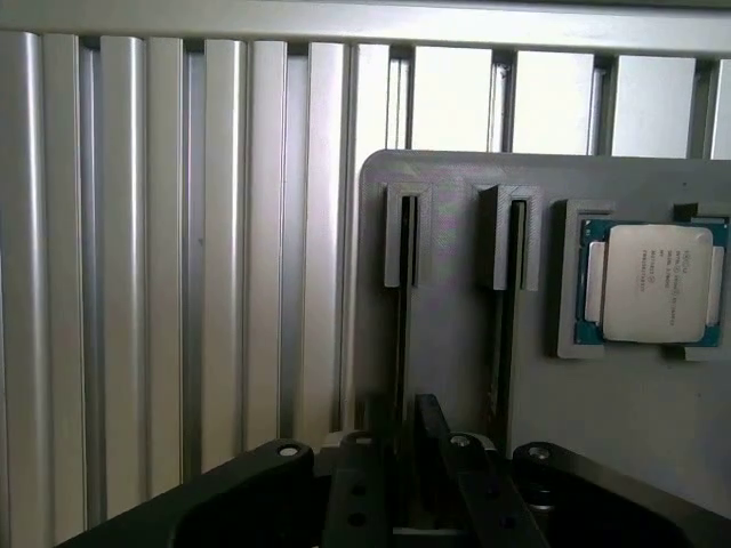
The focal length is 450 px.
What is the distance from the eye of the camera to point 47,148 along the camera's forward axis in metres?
0.179

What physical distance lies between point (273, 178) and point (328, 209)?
0.083 feet

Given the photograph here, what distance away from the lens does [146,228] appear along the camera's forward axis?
0.595 ft

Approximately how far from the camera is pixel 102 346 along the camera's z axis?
0.186 metres

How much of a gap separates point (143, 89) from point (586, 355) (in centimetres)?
20.0

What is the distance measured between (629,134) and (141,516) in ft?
0.657

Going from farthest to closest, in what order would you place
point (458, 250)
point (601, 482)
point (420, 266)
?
point (458, 250), point (420, 266), point (601, 482)

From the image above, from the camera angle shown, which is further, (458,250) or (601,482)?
(458,250)

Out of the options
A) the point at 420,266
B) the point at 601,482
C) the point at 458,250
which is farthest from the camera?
the point at 458,250

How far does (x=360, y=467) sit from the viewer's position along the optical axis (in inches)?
3.73

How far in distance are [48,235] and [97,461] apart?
9.6 centimetres

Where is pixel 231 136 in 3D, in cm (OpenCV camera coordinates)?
(-5.3, -5.7, 17.9)

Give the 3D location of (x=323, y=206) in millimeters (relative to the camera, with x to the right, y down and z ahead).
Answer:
(-16, -29, 180)

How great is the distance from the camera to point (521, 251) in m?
0.145

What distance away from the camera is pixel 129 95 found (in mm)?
177

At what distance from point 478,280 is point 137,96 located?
153 millimetres

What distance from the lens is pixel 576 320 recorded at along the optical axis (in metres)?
0.163

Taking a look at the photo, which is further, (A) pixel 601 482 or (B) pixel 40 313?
(B) pixel 40 313

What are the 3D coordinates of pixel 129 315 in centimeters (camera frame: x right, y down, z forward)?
(-9.6, 1.5, 18.3)

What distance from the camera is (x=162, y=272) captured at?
182 mm

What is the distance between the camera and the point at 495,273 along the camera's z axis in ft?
0.491

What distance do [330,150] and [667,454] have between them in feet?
0.596
